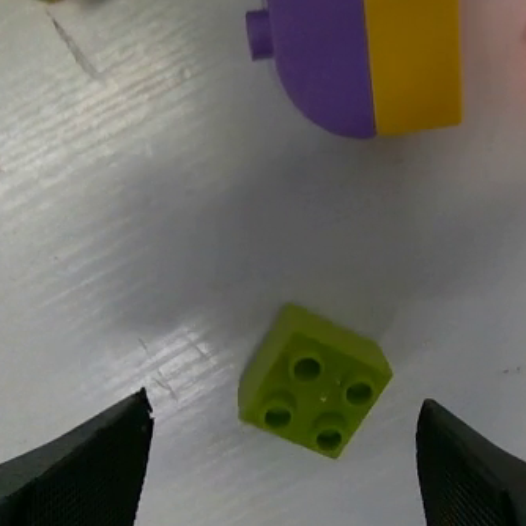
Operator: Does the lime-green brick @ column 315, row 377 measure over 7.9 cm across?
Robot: no
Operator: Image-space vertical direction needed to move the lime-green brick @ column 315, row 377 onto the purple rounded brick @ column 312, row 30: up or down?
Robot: up
